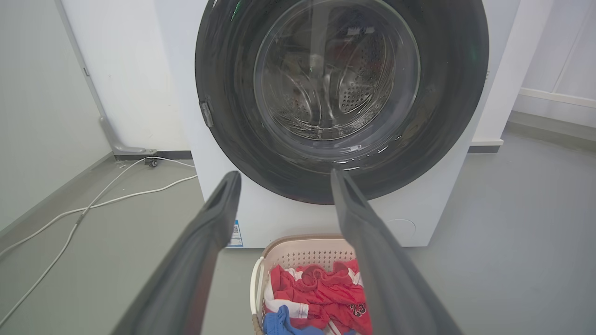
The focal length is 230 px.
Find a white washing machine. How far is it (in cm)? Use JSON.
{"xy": [326, 85], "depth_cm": 47.2}
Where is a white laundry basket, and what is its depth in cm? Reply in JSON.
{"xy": [292, 251], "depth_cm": 55.3}
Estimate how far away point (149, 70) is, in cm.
96.3
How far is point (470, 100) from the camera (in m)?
0.39
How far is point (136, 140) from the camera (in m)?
1.14
